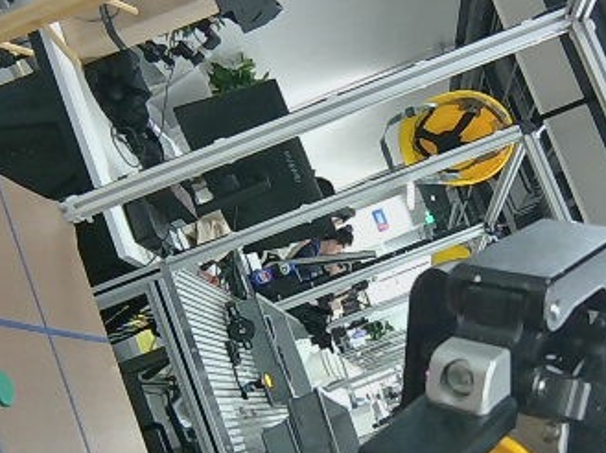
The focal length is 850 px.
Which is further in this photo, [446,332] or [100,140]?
[100,140]

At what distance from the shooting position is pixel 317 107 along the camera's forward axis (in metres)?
1.47

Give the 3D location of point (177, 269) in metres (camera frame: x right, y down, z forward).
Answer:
(-0.311, 0.110, 2.178)

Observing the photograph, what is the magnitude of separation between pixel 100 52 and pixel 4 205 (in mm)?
1071

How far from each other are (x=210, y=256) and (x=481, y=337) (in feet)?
6.65

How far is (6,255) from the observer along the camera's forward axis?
46.89 inches

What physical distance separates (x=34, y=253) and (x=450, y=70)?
730mm

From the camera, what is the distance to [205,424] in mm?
2009

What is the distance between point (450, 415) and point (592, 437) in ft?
0.20

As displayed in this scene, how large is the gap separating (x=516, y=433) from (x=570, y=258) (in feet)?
0.17

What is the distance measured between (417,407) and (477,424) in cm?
1.7

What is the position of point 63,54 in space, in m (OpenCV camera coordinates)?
(-0.570, -0.408, 2.169)

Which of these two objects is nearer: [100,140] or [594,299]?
[594,299]

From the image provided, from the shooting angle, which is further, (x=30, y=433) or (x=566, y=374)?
(x=30, y=433)

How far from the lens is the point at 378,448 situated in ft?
0.71

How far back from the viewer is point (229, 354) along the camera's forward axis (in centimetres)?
240.1

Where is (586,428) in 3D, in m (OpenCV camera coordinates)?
(0.086, 0.061, 0.247)

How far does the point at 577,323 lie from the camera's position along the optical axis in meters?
0.25

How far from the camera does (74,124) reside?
2.16m

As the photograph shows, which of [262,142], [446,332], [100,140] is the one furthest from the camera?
[100,140]

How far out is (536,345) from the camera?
0.22 meters

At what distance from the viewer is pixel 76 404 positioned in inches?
47.40

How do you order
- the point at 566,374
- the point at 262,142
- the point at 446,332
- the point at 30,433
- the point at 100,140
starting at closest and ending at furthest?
the point at 566,374 < the point at 446,332 < the point at 30,433 < the point at 262,142 < the point at 100,140
